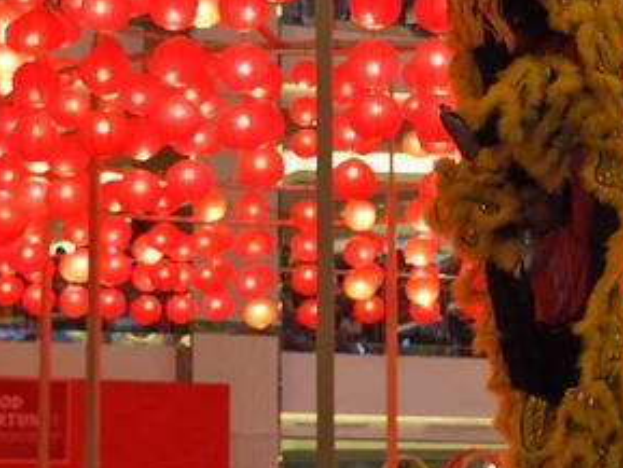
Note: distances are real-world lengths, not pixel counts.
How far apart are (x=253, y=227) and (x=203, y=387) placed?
1471 mm

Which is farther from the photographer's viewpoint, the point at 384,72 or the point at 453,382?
the point at 453,382

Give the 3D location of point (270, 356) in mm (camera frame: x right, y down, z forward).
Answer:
(-332, 994, 15281)

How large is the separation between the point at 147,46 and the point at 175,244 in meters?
2.97

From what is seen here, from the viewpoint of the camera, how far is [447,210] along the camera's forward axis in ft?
19.6

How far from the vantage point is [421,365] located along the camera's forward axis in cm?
1634

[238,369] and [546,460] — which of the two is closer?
[546,460]

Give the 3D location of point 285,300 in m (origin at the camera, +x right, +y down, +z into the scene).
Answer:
(-0.22, 0.56, 15.79)

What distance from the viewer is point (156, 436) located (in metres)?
13.5

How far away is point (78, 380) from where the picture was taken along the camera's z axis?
13332 millimetres

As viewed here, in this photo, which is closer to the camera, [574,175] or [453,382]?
[574,175]

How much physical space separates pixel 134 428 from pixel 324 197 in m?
8.44

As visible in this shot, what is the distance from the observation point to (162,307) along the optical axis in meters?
14.8

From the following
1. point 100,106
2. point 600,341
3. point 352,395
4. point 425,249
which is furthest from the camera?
point 352,395

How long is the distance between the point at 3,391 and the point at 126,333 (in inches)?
86.3

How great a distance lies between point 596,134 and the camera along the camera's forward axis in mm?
5839

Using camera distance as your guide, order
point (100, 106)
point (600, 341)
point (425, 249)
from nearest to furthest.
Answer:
point (600, 341), point (100, 106), point (425, 249)

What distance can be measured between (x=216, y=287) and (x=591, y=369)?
7.15 m

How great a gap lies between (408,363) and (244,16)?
7604 mm

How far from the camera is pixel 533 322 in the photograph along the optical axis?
19.5 ft

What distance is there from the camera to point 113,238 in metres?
12.1

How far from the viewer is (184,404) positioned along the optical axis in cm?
1370

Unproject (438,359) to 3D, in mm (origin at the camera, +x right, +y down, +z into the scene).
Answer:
(1107, 1087, 16398)
